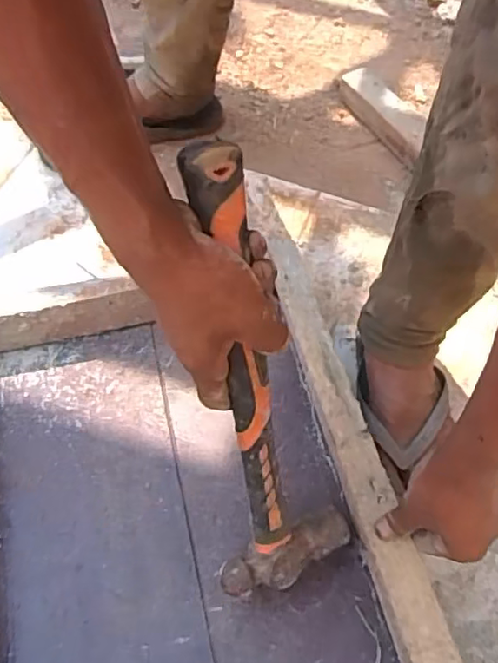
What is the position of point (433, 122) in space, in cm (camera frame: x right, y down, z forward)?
(14.1, -16.0, 46.1)

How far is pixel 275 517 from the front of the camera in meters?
0.477

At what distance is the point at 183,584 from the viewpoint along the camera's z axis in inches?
21.00

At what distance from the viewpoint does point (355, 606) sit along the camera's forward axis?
1.713 ft

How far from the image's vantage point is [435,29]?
1.032 meters

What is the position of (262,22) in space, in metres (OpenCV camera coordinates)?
(0.025, -0.527, 1.046)

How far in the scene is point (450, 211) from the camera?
470 mm

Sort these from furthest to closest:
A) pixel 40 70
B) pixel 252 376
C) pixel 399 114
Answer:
pixel 399 114 > pixel 252 376 > pixel 40 70

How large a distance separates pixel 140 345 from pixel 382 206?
400mm

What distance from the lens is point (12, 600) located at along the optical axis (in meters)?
0.529

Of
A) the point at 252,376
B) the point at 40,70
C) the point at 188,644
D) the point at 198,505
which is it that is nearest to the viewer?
the point at 40,70

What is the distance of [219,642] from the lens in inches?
19.83

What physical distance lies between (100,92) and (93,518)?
0.402 m

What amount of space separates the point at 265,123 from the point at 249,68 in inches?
5.18

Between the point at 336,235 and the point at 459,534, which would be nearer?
the point at 459,534

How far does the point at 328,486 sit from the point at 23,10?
469 millimetres

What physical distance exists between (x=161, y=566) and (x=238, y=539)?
0.074 metres

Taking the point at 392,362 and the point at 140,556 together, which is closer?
the point at 140,556

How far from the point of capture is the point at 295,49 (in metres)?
1.009

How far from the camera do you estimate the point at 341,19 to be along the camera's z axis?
1.054 meters

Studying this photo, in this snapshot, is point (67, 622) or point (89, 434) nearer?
point (67, 622)

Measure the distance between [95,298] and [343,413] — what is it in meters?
0.290

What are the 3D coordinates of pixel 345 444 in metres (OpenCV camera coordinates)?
(0.090, 0.106, 0.555)
